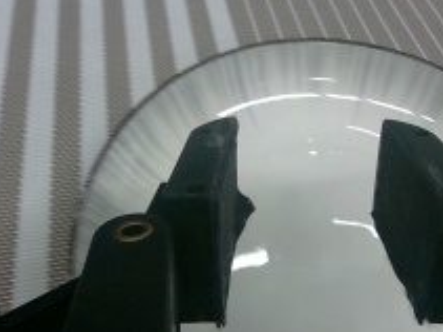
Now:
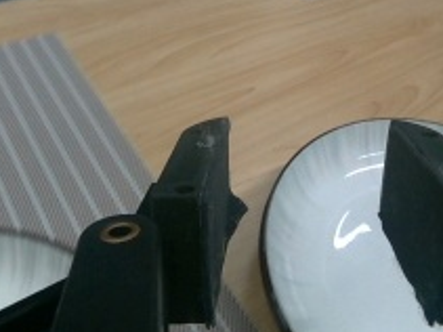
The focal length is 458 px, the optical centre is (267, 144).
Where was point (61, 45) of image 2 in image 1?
out of view
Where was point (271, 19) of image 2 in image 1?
out of view
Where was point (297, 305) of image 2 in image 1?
out of view
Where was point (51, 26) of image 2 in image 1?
out of view
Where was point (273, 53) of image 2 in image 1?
out of view
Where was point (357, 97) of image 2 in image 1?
out of view
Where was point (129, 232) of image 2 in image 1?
on the gripper
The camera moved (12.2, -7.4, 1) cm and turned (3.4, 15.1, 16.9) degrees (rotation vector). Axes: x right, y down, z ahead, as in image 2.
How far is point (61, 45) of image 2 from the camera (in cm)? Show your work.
Same point in image 1: out of view, so can't triangulate
Estimated depth ≈ 34.8 cm
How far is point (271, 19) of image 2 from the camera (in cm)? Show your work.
Same point in image 1: out of view, so can't triangulate
Estimated depth ≈ 40.7 cm
